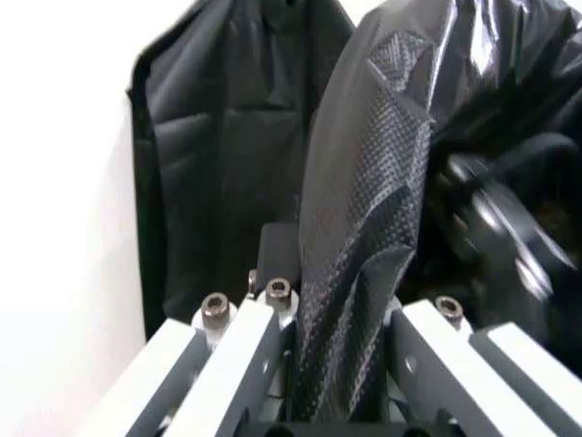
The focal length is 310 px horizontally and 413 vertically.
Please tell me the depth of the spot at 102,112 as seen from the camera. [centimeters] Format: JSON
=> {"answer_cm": 27.0}
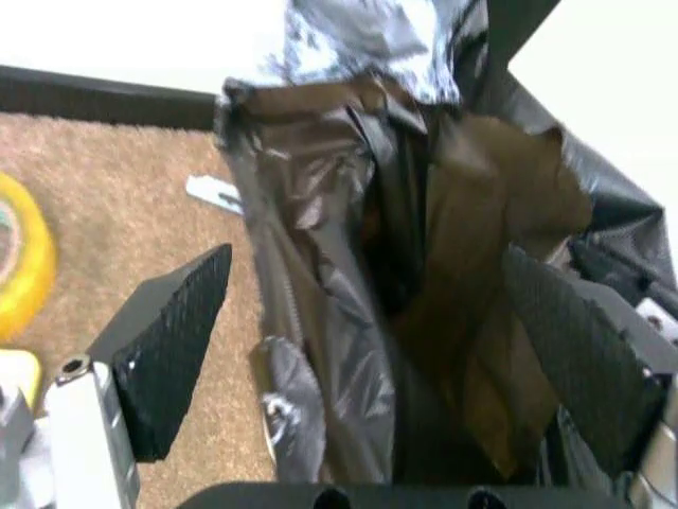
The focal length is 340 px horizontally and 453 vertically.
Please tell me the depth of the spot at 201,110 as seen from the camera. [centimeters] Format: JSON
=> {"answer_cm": 42.7}
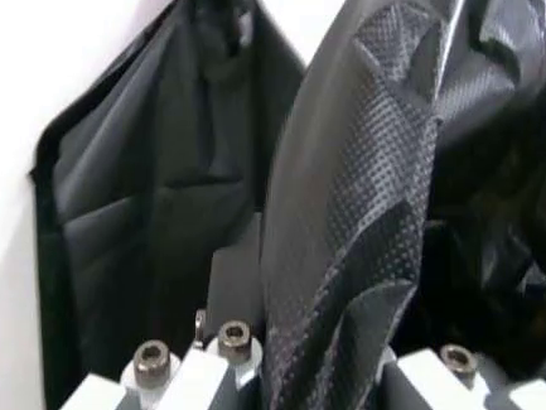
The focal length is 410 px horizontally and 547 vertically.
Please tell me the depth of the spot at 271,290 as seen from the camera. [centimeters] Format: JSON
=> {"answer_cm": 10.3}
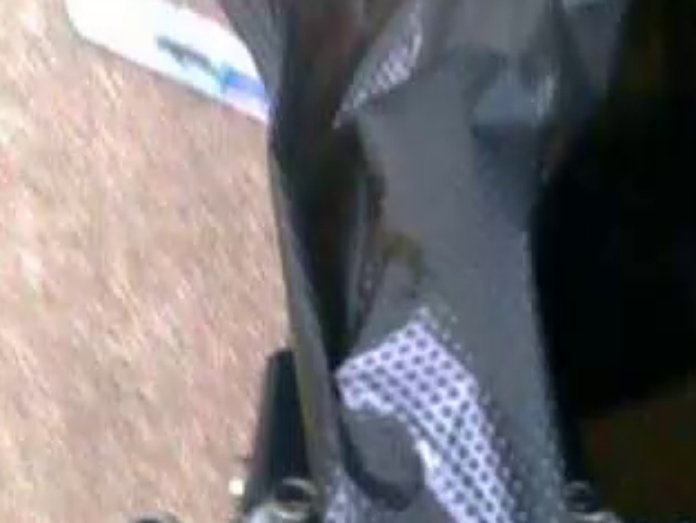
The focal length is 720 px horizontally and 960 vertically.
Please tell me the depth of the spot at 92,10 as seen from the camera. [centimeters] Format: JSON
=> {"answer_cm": 35.1}
